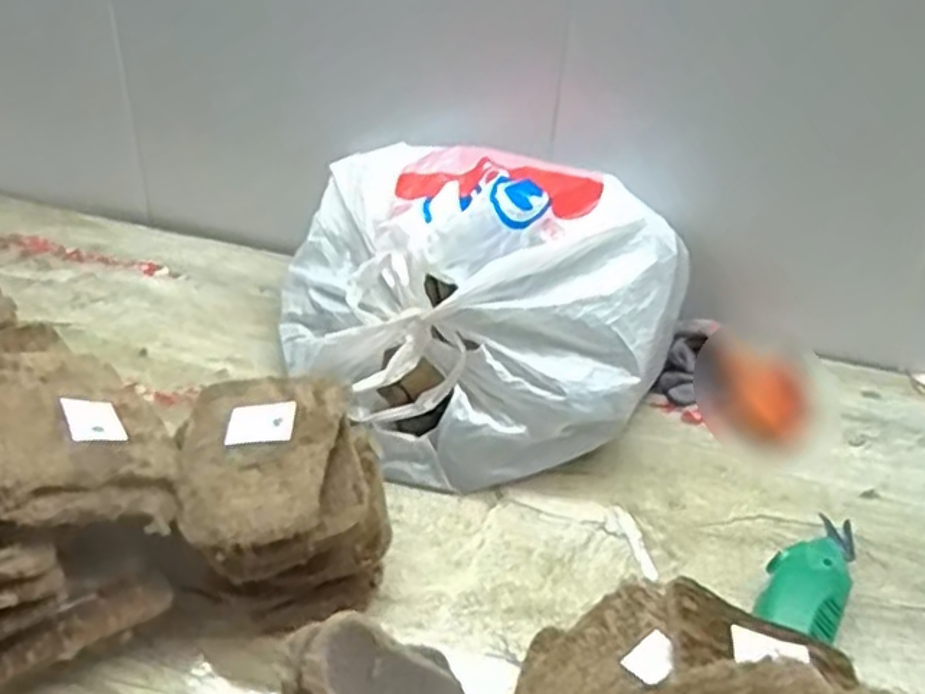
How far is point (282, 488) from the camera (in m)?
0.498
